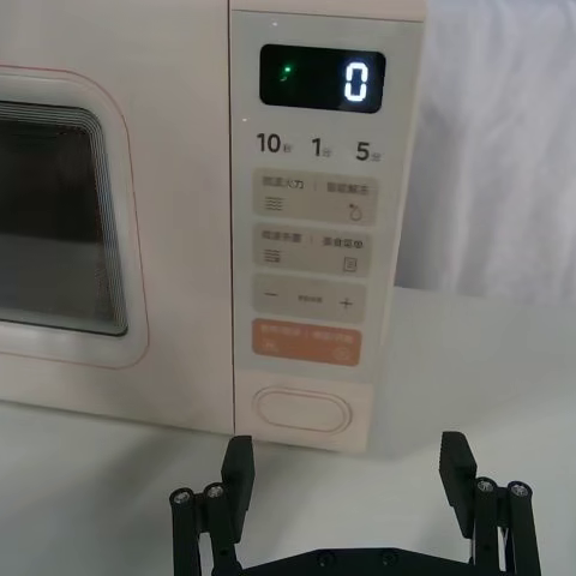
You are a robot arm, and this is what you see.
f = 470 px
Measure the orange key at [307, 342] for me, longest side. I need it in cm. About 5.9 cm
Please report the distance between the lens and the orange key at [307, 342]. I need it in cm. About 25.2 cm
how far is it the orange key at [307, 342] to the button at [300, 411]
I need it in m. About 0.048 m
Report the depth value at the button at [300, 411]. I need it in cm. About 27.4 cm
